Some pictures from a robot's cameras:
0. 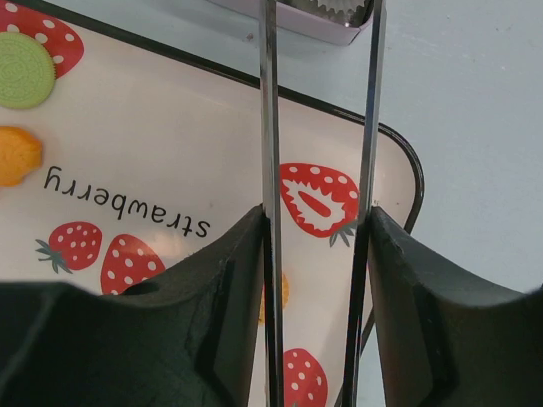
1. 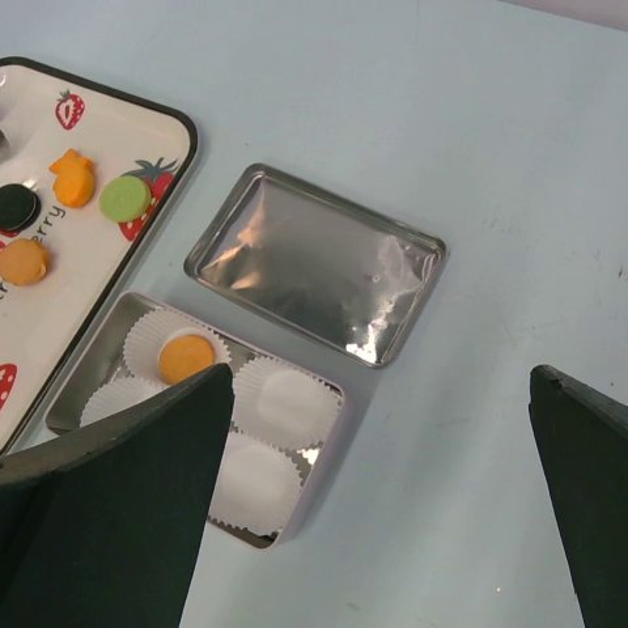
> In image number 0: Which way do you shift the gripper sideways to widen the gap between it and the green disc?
right
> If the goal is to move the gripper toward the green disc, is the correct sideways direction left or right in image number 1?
left
